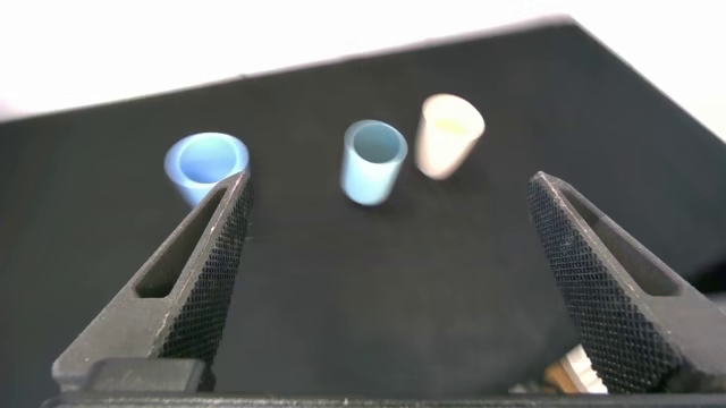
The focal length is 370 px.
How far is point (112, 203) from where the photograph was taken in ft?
1.559

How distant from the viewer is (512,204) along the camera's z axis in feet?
1.774

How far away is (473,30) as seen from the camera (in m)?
0.771

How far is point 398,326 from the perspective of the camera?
42.7 centimetres

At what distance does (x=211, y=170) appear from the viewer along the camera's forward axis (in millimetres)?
451

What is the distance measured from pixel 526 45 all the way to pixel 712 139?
38.4cm

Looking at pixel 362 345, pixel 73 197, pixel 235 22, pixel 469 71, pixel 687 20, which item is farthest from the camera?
pixel 687 20

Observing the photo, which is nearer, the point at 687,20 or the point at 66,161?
the point at 66,161

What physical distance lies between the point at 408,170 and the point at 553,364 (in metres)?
0.309

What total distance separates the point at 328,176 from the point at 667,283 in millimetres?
470

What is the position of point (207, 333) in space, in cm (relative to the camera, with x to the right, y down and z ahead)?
(-3.6, 3.1, 8.7)

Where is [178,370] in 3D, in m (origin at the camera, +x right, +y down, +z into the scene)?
(-0.031, 0.029, 0.063)

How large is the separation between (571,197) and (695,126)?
0.849 metres

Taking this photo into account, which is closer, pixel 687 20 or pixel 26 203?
pixel 26 203

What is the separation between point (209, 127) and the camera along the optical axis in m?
0.552

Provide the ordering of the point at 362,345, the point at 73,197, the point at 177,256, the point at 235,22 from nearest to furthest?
the point at 177,256
the point at 362,345
the point at 73,197
the point at 235,22

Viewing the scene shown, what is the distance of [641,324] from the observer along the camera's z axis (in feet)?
0.234

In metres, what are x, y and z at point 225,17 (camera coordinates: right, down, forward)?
(-0.199, -0.282, 0.554)

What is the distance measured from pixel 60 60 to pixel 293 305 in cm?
47.8

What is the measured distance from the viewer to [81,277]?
0.420 m

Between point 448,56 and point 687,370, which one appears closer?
point 687,370

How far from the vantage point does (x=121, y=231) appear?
1.492 feet

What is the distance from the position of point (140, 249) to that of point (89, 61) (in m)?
0.301
